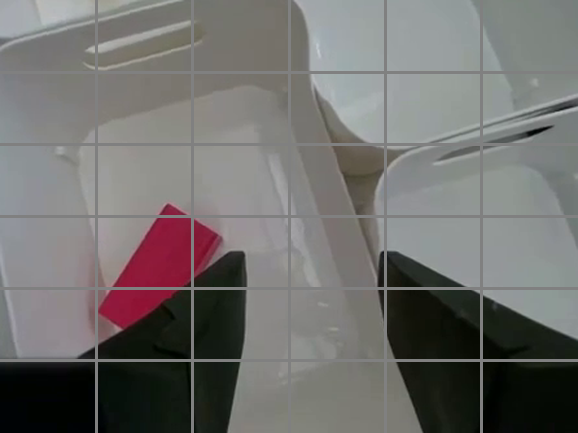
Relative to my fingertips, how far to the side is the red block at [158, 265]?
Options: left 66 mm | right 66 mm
left 66 mm
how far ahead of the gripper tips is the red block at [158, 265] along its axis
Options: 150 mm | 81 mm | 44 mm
81 mm
